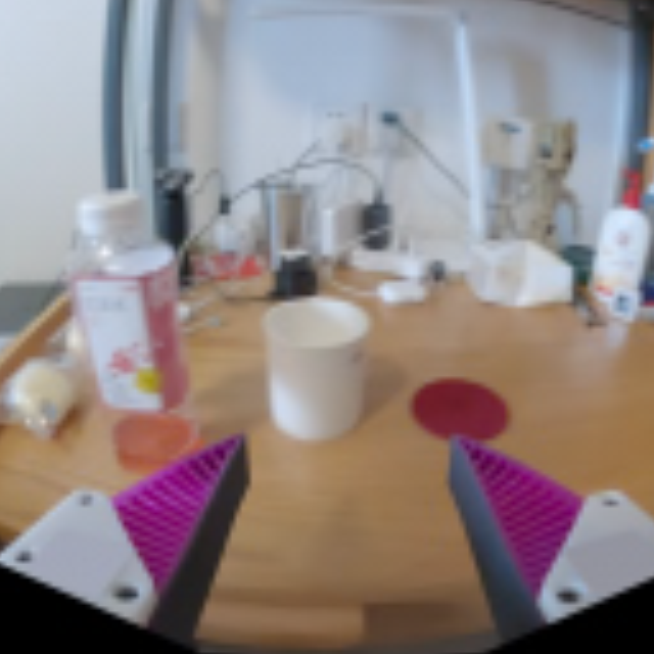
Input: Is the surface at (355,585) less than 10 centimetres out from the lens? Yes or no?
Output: No.
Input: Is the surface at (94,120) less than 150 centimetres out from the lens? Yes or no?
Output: Yes.
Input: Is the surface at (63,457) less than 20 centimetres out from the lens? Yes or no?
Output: No.
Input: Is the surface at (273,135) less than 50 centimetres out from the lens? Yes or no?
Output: No.
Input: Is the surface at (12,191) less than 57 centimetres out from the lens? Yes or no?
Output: No.
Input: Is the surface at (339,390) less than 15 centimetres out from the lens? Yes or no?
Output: No.
